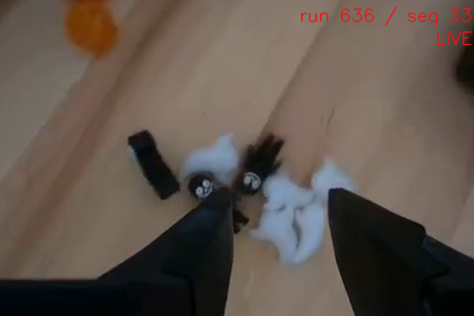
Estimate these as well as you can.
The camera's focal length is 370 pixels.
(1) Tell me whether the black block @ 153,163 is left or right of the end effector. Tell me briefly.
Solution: Left, judging by the image.
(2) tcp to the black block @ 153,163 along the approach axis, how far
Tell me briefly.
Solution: Approximately 6.6 centimetres.
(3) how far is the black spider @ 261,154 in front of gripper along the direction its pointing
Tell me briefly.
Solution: Looks like 8.2 centimetres.
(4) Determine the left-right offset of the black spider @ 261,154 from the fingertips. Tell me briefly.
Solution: Approximately 0.7 centimetres left.
